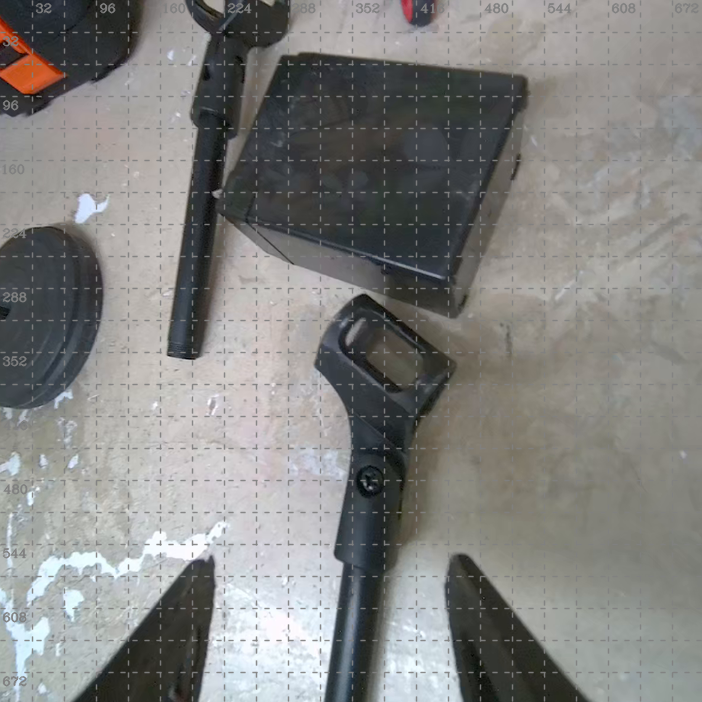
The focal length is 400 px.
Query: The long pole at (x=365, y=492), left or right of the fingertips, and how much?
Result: right: 14 mm
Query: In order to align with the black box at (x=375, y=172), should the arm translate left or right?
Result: right
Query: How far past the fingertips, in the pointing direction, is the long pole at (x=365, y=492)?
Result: about 48 mm
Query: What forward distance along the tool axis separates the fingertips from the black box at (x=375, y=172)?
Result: about 90 mm
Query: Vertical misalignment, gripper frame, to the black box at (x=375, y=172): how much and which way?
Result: up: 79 mm
